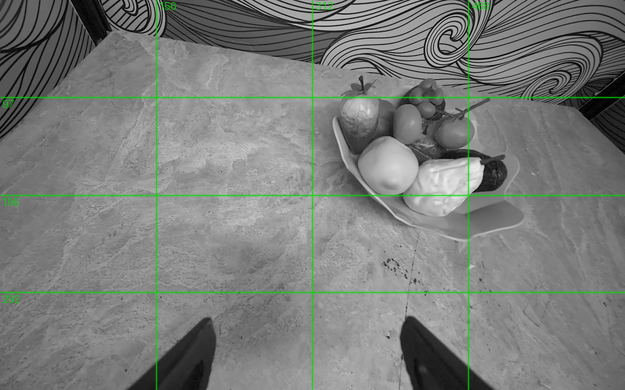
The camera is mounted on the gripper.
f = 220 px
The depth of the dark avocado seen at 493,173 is 26.1 centimeters.
